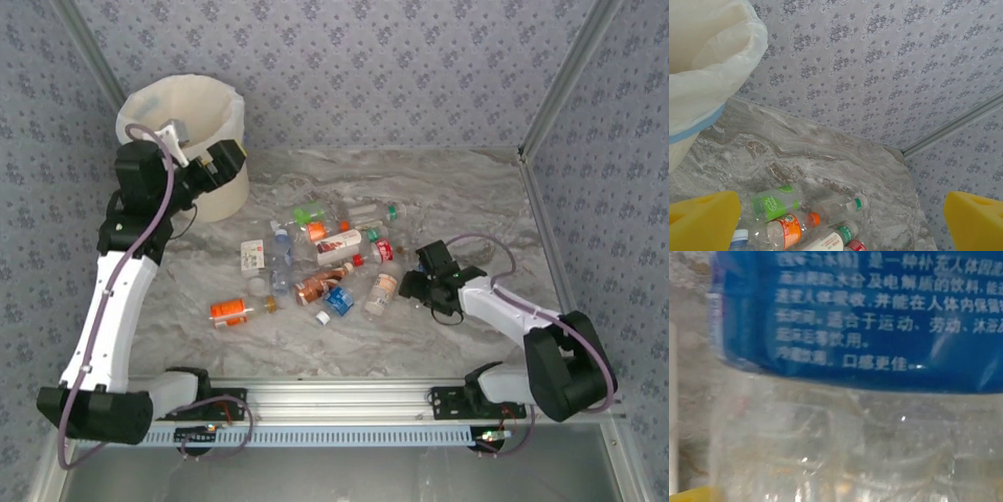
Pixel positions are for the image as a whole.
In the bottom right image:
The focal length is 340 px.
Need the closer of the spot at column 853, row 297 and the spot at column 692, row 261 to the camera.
The spot at column 853, row 297.
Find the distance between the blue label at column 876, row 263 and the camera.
Roughly 6 centimetres.
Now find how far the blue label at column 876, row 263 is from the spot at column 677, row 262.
Roughly 9 centimetres.
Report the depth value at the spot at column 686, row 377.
Roughly 13 centimetres.
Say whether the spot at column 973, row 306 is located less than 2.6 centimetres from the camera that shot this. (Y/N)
N.
